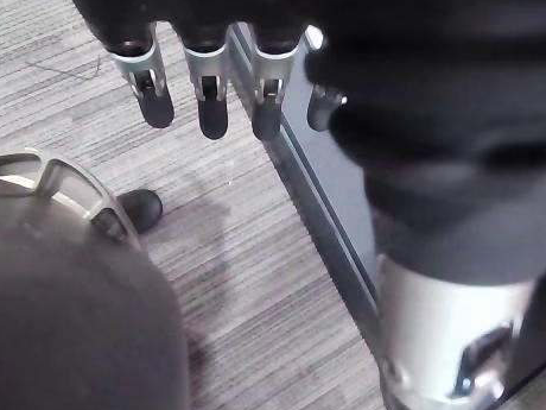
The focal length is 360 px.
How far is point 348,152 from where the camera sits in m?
0.08

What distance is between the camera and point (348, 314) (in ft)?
1.92

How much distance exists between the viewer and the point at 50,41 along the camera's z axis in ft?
1.78

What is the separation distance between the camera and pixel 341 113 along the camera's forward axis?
7.5 centimetres

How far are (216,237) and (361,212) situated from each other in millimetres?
230

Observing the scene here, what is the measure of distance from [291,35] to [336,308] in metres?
0.53

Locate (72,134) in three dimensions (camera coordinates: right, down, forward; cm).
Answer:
(-30.6, -10.7, 53.8)

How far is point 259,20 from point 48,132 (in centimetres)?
55.9

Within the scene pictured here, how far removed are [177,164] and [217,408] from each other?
386 millimetres

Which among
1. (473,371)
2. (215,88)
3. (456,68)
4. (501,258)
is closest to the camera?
(456,68)

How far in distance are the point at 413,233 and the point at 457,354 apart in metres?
0.04

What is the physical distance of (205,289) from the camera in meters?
0.56

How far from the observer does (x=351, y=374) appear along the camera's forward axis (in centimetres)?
57.3

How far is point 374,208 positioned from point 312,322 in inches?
20.90

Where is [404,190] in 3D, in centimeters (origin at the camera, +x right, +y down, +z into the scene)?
(2.5, -0.3, 7.1)

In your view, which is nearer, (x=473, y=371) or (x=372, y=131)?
(x=372, y=131)

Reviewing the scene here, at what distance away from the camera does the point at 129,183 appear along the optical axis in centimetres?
55.2

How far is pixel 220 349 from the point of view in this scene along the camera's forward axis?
55.4cm

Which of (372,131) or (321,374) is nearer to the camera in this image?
(372,131)

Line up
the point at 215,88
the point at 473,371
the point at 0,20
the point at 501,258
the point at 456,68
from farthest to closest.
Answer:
the point at 0,20 > the point at 215,88 > the point at 473,371 > the point at 501,258 > the point at 456,68

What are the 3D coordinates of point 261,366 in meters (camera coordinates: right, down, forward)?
(-0.018, 0.255, 0.559)

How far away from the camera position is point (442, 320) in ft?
0.29
